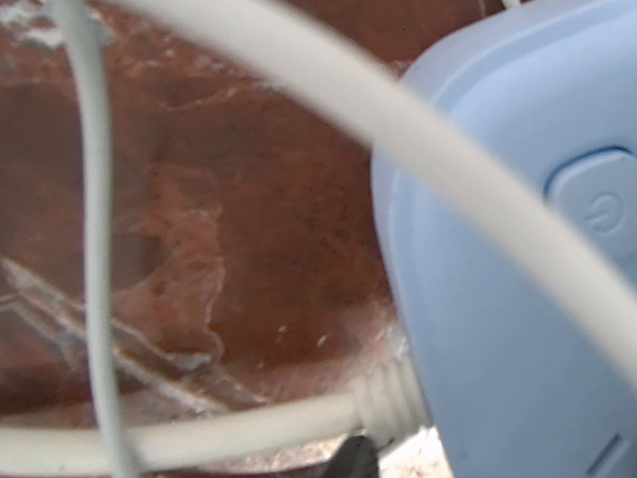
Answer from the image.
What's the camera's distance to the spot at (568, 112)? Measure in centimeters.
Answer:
~7.4 cm
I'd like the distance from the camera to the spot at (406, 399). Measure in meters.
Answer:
~0.097 m
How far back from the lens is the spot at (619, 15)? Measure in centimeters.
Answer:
~7.0 cm
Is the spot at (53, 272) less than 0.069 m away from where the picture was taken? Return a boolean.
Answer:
false
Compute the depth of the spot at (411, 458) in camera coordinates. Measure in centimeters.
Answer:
~12.8 cm
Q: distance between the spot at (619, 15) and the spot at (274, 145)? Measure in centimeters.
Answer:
~6.2 cm
